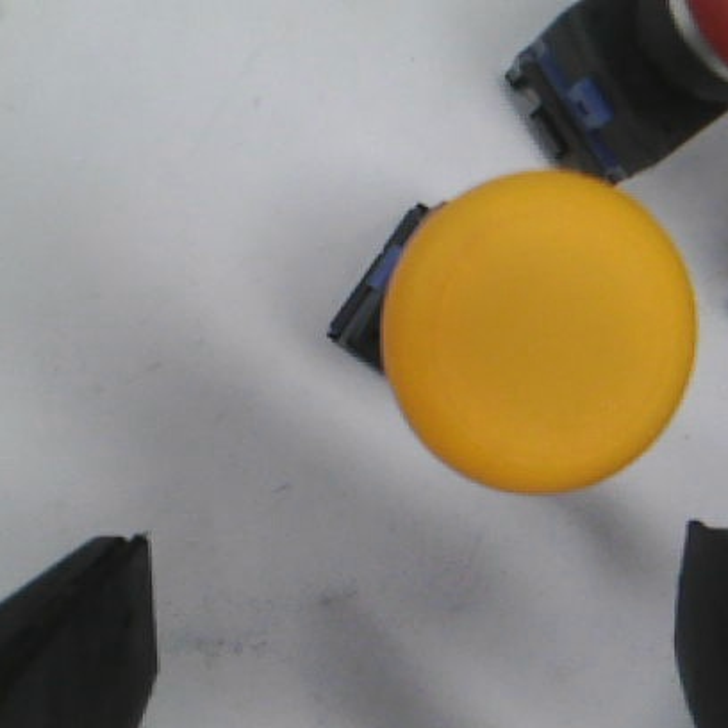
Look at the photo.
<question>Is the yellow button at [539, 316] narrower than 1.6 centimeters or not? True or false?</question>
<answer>false</answer>
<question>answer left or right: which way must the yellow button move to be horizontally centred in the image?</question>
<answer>left</answer>
